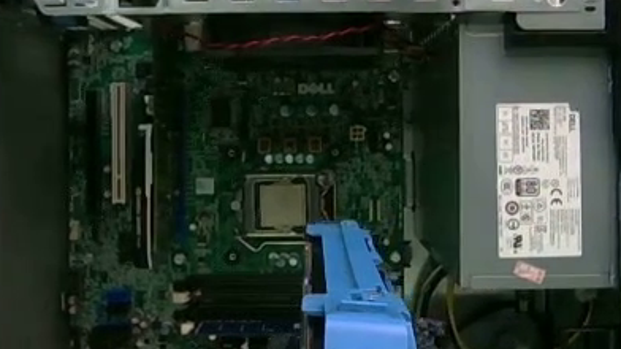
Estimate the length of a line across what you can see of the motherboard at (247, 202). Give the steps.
True span ≈ 24.4 cm
Edge pixels: (71, 201), (406, 203)
Span in pixels = √((406 − 71)² + (203 − 201)²) = 335 px
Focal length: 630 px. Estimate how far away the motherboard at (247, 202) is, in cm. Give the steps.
Distance = focal length × true span / span in pixels = 630 × 24.4 / 335 = 45.9 cm
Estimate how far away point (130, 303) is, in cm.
45.1
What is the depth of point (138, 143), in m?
0.39
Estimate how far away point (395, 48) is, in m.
0.45
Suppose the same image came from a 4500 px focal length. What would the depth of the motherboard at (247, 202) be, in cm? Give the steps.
Distance = focal length × true span / span in pixels = 4500 × 24.4 / 335 = 327.8 cm
